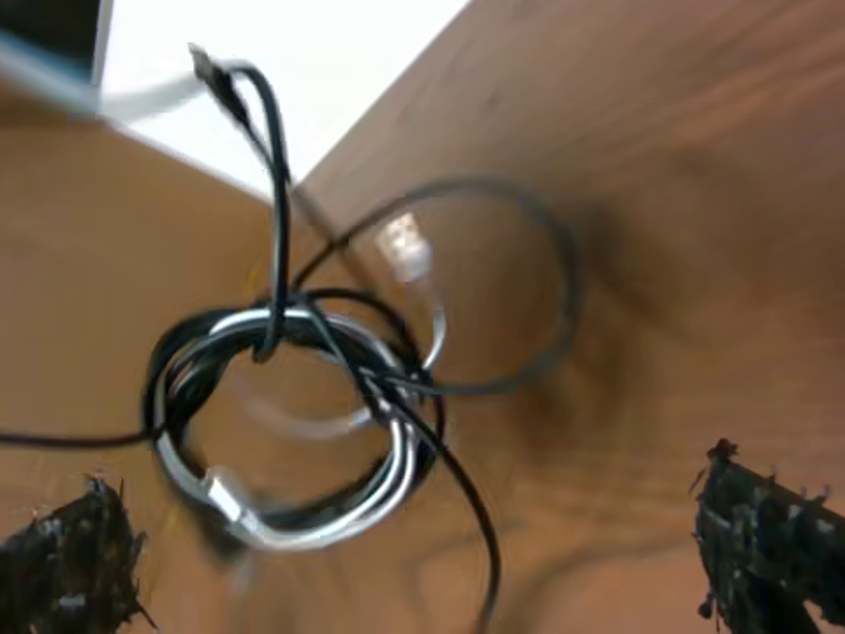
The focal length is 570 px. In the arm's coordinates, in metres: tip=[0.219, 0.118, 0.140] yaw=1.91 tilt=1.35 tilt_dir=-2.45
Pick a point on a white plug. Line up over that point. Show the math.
White plug: pixel (407, 249)
Spot straight below the gripper: below the picture
Error right in the picture ≈ -0.199 m
Error up in the picture ≈ 0.341 m
Picture right, in the arm's axes = (cos(yaw), sin(yaw)) = (cos(1.91), sin(1.91)) = (-0.333, 0.943)
Picture up, in the arm's axes = (-sin(yaw), cos(yaw)) = (-0.943, -0.333)
Move = error right · picture right + error up · picture up = -0.199 · (-0.333, 0.943) + 0.341 · (-0.943, -0.333) = (-0.255, -0.301) m
Target = tip + move = (0.219, 0.118) + (-0.255, -0.301) = (-0.036, -0.183) m
Distance to move = √((-0.255)² + (-0.301)²) = 0.394 m
Lined up to begin with (within 0.02 m)? 0.394 ≥ 0.02, so no
